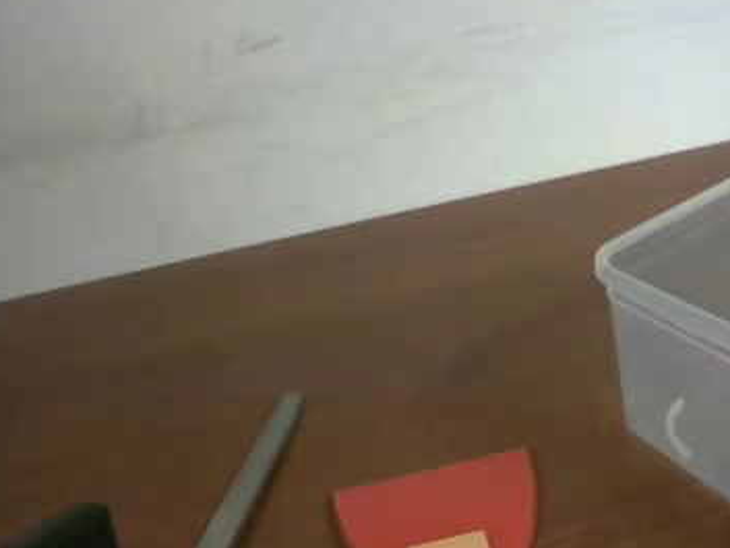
Operator: How much distance lies between the surface at 290,505 and the surface at 468,249, point to point?
(A) 6.0 cm
(B) 12.7 cm
(C) 2.8 cm
(D) 26.8 cm
Robot: D
Operator: I need the actual distance from the surface at 679,373 to the surface at 164,96, not the on-screen one.
(A) 22.0 cm
(B) 47.3 cm
Robot: B
Operator: What's the z-distance of the surface at 290,505 from the camera?
(A) 33.8 cm
(B) 9.8 cm
(C) 5.3 cm
(D) 18.2 cm
Robot: A
Operator: Which of the two, the surface at 468,249 or the surface at 546,329, is further from the camera?
(A) the surface at 546,329
(B) the surface at 468,249
Robot: B
